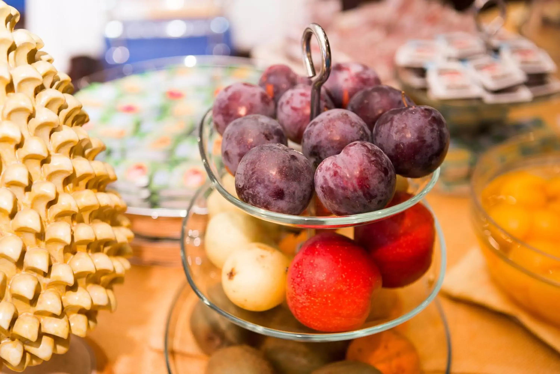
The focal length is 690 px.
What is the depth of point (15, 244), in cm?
40.8
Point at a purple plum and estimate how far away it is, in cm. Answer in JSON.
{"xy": [355, 180], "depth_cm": 40.6}
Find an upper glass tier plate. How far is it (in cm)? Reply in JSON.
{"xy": [290, 220], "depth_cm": 41.5}
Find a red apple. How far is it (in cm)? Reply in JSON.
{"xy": [332, 283], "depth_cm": 44.0}
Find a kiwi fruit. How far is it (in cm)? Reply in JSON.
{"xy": [217, 330], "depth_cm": 52.0}
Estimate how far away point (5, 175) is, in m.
0.411
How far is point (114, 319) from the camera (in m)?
0.564
